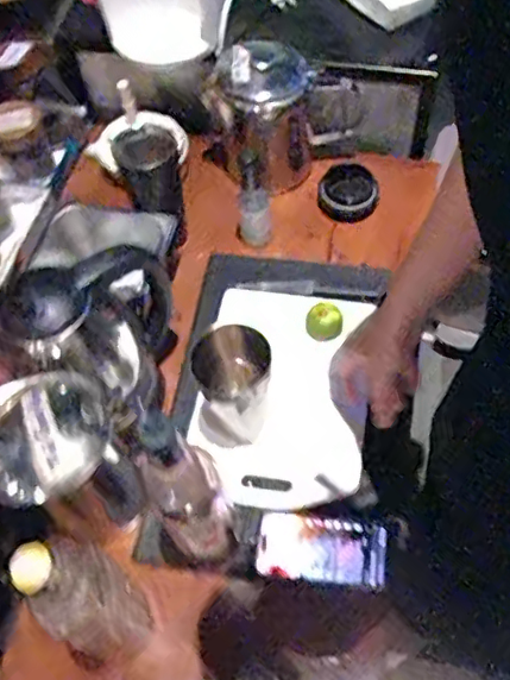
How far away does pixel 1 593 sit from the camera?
77.8 cm

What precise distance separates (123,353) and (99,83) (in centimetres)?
50.8

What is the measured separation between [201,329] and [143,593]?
337 mm

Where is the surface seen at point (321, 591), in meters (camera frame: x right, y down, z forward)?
(0.073, 0.273, 0.727)

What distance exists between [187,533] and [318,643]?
18.7 cm

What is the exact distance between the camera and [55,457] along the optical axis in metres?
0.610

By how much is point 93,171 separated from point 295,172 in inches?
12.69

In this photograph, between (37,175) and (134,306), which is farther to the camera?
(37,175)

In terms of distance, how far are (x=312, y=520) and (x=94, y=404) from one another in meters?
0.281

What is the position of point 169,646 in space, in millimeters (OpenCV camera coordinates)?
(-88, 316, 701)

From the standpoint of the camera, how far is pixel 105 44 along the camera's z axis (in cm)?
107.6

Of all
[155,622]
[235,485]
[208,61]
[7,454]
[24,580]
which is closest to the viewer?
[24,580]

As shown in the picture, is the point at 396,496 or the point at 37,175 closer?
the point at 396,496

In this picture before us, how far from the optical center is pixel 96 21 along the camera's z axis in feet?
3.457

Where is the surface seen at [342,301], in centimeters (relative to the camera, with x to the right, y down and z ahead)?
(11.7, -5.1, 87.8)

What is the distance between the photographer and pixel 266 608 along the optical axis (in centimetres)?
71.8

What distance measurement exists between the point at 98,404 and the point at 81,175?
1.750 ft

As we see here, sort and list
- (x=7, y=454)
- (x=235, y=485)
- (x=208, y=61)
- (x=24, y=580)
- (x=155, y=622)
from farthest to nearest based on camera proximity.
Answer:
(x=208, y=61), (x=235, y=485), (x=155, y=622), (x=7, y=454), (x=24, y=580)

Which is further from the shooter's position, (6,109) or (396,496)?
(6,109)

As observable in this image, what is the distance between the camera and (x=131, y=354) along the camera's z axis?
82.1cm

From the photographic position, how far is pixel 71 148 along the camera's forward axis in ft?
3.386

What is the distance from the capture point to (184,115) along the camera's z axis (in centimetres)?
103.5

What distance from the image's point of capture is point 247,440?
0.804 metres
